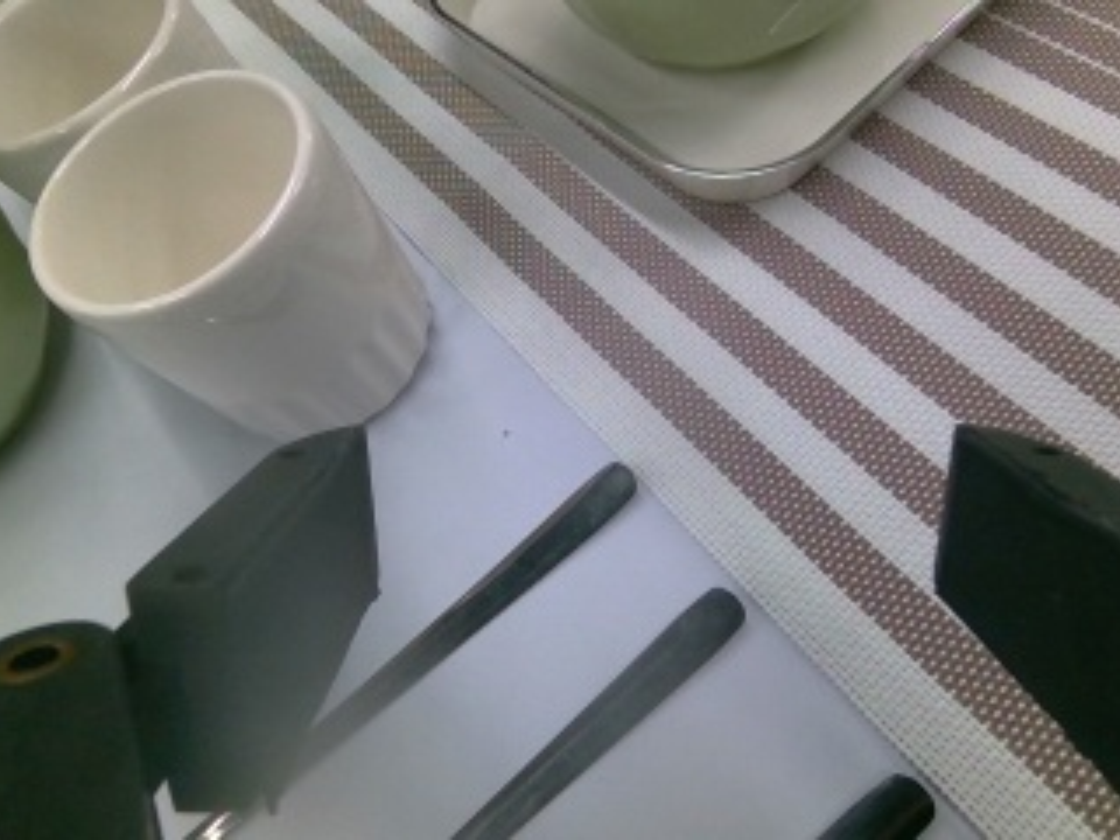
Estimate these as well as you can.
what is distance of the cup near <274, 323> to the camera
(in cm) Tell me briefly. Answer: 15.2 cm, roughly.
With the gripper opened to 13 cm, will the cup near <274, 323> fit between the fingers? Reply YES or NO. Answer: YES.
